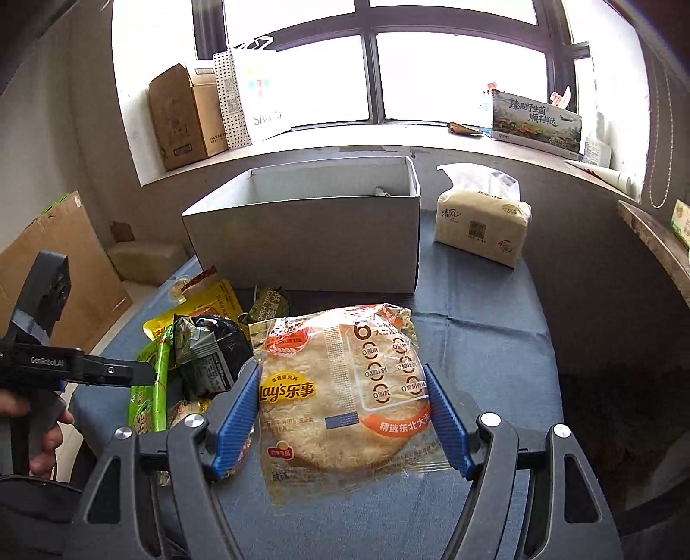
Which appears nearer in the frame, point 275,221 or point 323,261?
point 275,221

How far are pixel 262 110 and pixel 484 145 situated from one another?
0.780 m

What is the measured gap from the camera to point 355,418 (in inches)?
3.79

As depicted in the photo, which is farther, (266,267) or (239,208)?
(266,267)

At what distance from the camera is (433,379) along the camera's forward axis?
10.1 cm

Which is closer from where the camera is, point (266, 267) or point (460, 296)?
point (460, 296)

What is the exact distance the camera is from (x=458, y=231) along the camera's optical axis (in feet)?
1.155

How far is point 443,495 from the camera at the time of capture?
0.466ft

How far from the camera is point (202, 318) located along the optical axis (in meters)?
0.220

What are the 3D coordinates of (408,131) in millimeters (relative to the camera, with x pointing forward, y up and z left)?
(627, 472, -195)

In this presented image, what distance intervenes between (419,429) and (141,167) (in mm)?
1098

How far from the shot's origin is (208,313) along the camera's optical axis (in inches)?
11.25

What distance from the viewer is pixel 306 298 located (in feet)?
1.056

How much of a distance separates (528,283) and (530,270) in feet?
0.788

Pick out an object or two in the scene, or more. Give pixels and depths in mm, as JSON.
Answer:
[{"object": "rice cracker pack", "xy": [345, 396], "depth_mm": 102}, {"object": "white box", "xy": [311, 232], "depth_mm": 276}]

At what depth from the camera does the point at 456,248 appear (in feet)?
1.220

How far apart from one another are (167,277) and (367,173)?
0.810m

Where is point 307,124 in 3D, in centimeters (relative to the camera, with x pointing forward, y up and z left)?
(95.8, 74.5, 13.8)
